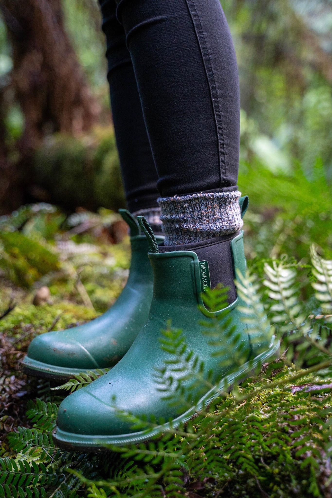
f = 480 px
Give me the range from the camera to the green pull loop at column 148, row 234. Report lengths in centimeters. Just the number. 53.8
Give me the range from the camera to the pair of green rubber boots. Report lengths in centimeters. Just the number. 52.6
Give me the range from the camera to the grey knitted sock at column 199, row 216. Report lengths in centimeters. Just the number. 53.6
